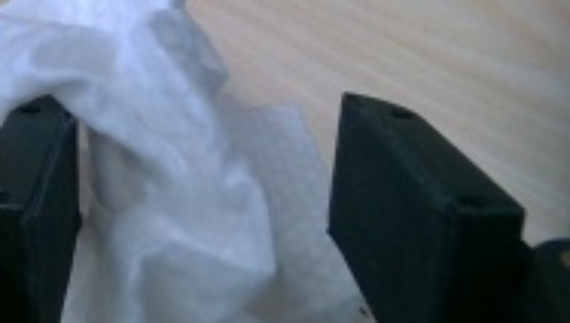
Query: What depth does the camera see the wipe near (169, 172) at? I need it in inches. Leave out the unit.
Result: 3.6
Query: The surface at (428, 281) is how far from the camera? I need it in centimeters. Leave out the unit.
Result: 7.8
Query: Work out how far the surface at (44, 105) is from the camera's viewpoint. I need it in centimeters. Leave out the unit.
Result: 9.1
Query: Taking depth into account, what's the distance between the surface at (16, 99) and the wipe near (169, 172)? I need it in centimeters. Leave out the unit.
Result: 2.5
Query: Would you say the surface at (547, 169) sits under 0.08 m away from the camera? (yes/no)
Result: no
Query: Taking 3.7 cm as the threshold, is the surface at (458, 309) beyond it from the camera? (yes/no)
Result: yes
